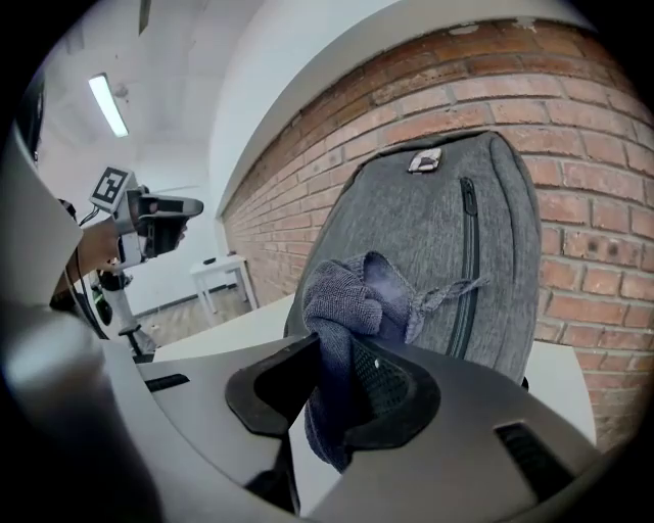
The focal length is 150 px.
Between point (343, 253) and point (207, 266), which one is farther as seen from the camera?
point (207, 266)

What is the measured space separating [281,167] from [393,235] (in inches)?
27.95

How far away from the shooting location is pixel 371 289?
0.337 ft

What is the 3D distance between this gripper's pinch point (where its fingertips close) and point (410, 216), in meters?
0.127

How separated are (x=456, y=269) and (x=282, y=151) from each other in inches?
30.83

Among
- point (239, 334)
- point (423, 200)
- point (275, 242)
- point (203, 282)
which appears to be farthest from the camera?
point (203, 282)

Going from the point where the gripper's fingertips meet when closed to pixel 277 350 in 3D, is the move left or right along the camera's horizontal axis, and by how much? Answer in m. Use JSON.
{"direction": "left", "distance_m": 0.025}

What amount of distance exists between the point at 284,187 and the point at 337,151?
1.134ft

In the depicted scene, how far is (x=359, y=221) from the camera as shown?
0.178m

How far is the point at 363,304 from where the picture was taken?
0.096 m

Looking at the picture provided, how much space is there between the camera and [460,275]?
0.281 feet

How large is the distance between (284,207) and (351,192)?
0.530 metres

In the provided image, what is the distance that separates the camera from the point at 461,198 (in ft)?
0.345

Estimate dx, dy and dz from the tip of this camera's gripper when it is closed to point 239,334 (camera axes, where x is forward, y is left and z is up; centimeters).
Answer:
(24.7, 24.5, -14.6)

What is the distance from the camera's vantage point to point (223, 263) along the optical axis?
4.805ft

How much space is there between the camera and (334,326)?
97 millimetres

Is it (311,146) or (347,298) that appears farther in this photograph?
(311,146)

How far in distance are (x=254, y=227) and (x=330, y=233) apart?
1.074 meters

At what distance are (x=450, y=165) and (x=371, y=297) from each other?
0.591ft

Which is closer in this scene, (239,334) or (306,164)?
(239,334)

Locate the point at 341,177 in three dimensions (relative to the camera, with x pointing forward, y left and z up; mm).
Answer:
(417, -23, 241)

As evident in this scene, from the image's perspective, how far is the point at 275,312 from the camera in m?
0.452

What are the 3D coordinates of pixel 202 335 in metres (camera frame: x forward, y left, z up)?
(0.338, 0.374, -0.216)

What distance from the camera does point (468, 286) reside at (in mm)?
81

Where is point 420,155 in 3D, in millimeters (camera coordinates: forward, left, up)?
(187, -129, 156)

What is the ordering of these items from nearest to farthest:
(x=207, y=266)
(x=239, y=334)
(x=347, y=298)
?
(x=347, y=298), (x=239, y=334), (x=207, y=266)

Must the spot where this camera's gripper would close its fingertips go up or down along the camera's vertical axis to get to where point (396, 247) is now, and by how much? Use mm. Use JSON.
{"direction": "up", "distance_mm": 64}
